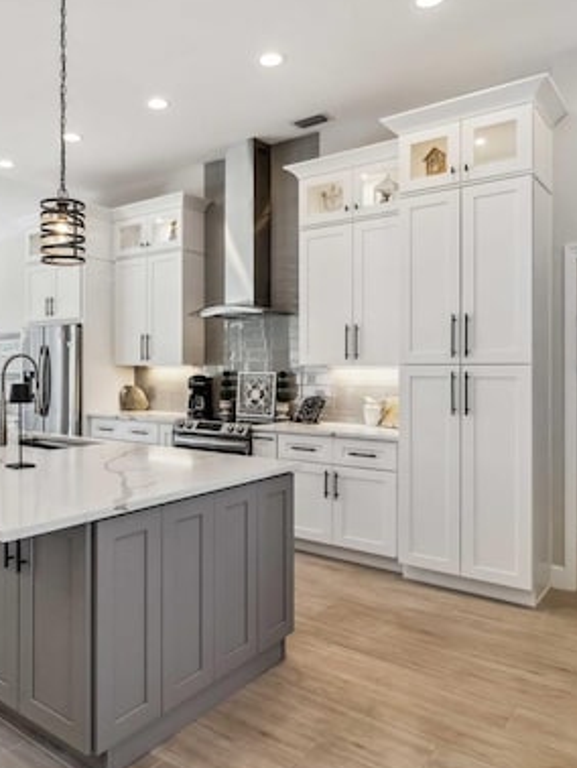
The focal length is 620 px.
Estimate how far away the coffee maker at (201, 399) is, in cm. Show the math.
Edge pixels: (202, 373), (202, 419)
Physical size ≈ 40.1 cm
Apparent size = 419 - 373 = 46 px
Distance = focal length · physical size / apparent size = 620 · 40.1 / 46 = 540.5 cm
